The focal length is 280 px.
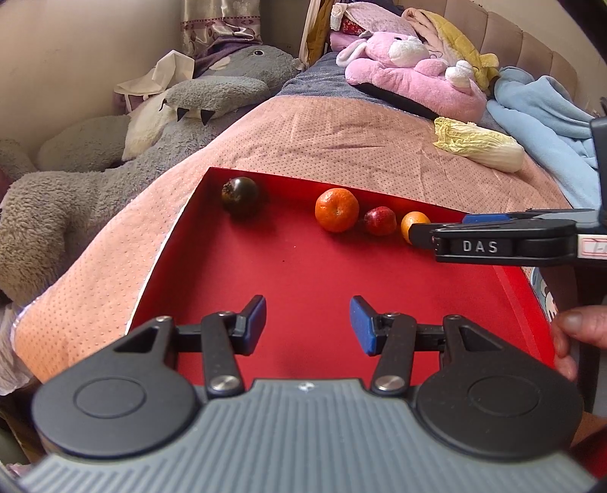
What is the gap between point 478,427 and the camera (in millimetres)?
40

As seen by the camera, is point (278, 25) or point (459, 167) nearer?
point (459, 167)

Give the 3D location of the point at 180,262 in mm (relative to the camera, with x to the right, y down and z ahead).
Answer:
(-97, 22, 200)

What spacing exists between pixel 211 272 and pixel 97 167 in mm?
757

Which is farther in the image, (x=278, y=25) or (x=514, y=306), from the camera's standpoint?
(x=278, y=25)

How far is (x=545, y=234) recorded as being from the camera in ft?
0.359

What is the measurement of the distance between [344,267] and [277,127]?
0.873 ft

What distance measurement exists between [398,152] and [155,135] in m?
0.688

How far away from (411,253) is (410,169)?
180 millimetres

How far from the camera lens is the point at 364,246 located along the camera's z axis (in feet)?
0.867

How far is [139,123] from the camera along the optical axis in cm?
74.4

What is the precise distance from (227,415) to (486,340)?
8.0cm

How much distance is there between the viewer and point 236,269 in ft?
0.711

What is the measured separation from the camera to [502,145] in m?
0.444

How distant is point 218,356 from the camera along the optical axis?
0.072 metres

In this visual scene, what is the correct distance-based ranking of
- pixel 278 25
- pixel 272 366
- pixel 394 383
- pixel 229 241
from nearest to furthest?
pixel 394 383
pixel 272 366
pixel 229 241
pixel 278 25

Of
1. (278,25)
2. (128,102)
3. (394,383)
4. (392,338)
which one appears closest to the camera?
(394,383)

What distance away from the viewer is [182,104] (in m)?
0.691

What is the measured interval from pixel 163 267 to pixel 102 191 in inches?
22.56

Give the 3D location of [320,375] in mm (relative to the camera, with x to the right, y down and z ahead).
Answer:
(8, 93, 169)

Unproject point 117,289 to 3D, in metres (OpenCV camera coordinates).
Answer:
(-0.154, 0.046, 0.187)

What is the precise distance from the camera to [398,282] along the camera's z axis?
0.240 m
